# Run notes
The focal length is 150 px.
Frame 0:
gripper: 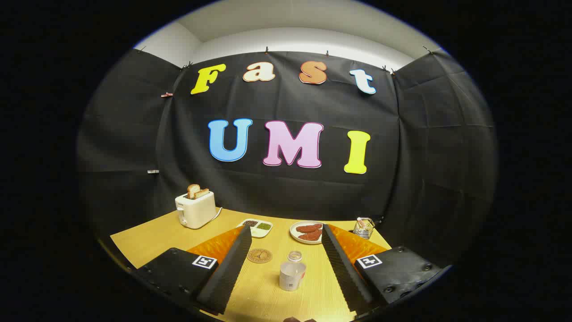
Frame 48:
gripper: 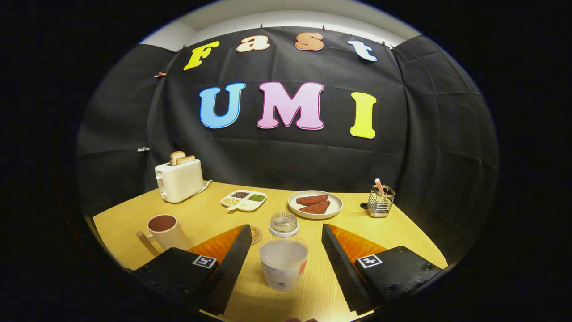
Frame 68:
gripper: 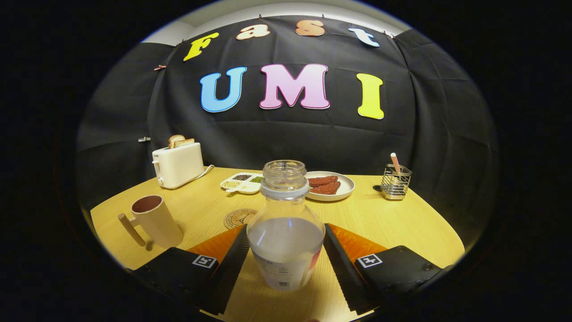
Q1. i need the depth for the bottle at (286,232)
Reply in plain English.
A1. In this image, the depth of the bottle at (286,232) is roughly 9.8 centimeters.

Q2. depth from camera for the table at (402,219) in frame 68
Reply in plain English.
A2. Measured from the camera, the table at (402,219) in frame 68 is 25.4 centimeters away.

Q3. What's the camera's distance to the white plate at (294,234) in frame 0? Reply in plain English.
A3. The white plate at (294,234) in frame 0 appears at a camera distance of 58.5 centimeters.

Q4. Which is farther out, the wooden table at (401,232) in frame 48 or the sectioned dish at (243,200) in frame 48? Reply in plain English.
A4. Comparing how far the wooden table at (401,232) in frame 48 and the sectioned dish at (243,200) in frame 48 are from the camera, the farther is the sectioned dish.

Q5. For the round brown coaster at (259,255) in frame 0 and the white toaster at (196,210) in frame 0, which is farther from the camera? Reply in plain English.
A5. Measured from the camera, the farther of the round brown coaster at (259,255) in frame 0 and the white toaster at (196,210) in frame 0 is the white toaster.

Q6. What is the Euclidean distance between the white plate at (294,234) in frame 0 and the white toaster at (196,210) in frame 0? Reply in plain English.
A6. The estimated distance from the white toaster at (196,210) in frame 0 to the white plate at (294,234) in frame 0 is 45.4 centimeters.

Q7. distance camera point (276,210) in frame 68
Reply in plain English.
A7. The distance from the camera to point (276,210) in frame 68 is 10.2 centimeters.

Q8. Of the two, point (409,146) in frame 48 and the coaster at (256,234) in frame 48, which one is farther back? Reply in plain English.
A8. Between the coaster at (256,234) in frame 48 and point (409,146) in frame 48, the one that lies farther from the camera is point (409,146) in frame 48.

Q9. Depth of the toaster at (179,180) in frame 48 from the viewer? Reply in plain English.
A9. Looking through the camera, the toaster at (179,180) in frame 48 is about 44.4 centimeters away.

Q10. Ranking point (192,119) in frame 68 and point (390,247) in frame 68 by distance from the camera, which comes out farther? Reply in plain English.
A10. Ranking point (192,119) in frame 68 and point (390,247) in frame 68 by depth, the farther comes out as point (192,119) in frame 68.

